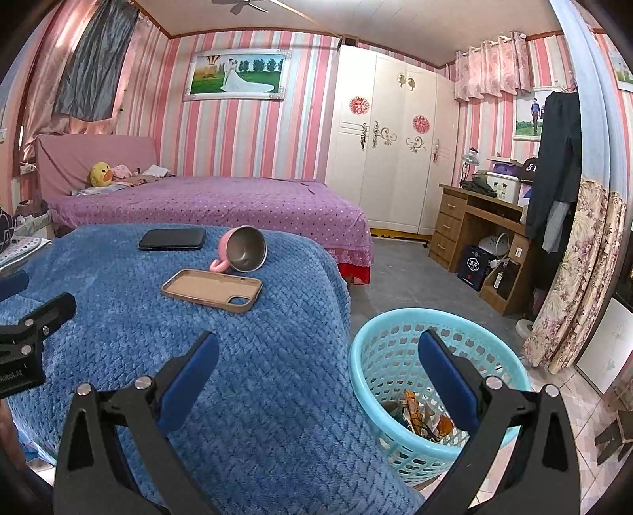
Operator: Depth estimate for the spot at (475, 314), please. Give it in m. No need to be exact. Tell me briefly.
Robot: About 1.3 m.
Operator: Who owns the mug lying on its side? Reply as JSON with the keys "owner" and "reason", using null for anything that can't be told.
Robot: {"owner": null, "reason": "The photo doesn't show who the mug belongs to."}
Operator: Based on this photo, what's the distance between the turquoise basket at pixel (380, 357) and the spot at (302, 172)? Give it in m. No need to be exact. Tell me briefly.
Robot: It's about 2.9 m.
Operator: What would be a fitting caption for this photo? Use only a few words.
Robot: Bedroom with pink striped walls
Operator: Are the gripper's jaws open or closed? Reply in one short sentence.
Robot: The gripper's jaws are open.
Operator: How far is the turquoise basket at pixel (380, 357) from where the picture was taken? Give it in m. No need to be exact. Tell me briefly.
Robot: That's 0.3 m.
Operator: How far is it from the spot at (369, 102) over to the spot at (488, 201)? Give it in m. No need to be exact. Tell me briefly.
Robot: Looks like 1.6 m.
